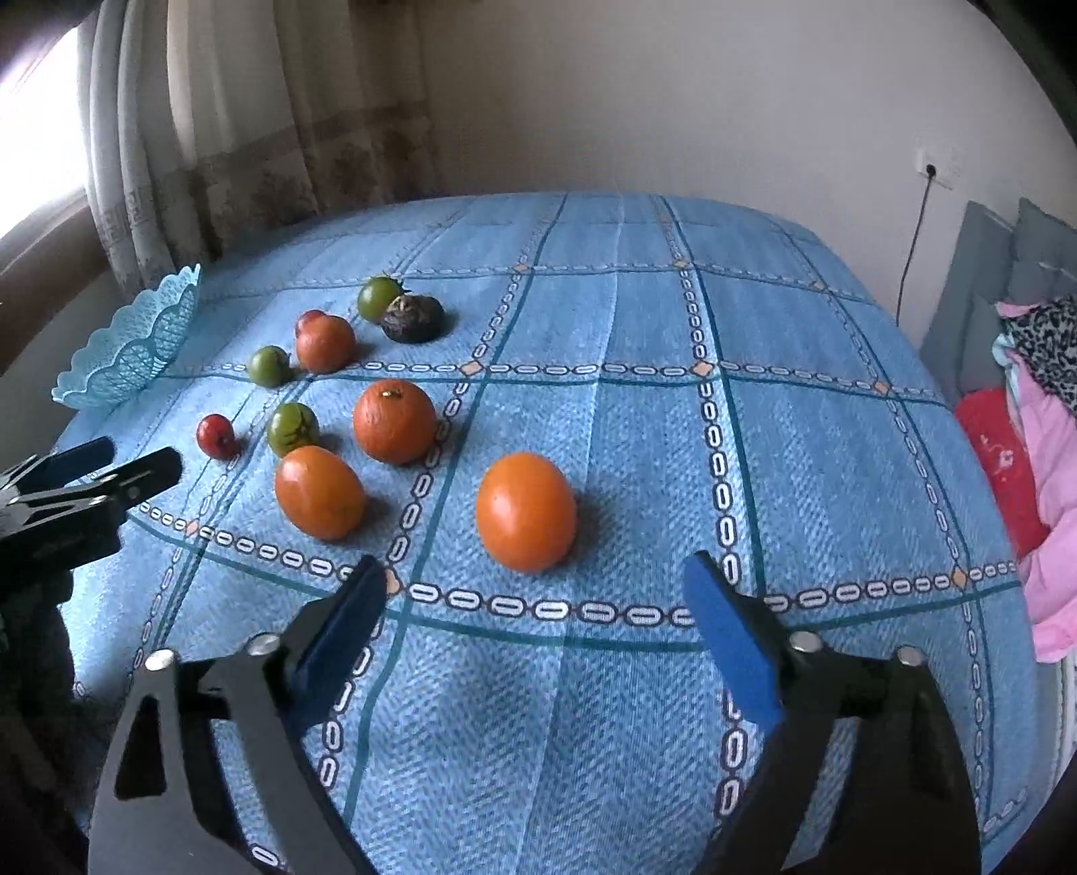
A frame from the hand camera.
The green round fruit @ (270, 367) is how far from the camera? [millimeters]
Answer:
224
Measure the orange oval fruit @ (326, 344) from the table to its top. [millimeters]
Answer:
33
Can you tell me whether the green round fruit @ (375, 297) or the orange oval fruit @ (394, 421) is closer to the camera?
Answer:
orange oval fruit
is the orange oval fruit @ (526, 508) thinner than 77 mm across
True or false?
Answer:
true
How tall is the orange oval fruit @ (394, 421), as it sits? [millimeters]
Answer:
32
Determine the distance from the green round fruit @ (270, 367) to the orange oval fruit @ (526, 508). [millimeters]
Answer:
204
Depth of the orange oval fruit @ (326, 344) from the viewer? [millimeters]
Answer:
222
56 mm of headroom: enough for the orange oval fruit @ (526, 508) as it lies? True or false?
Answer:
true
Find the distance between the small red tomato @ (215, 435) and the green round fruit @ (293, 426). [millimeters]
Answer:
64
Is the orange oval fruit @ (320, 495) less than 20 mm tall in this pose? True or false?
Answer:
false
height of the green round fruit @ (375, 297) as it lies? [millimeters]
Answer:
30
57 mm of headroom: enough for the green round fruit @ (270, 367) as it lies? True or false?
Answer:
true
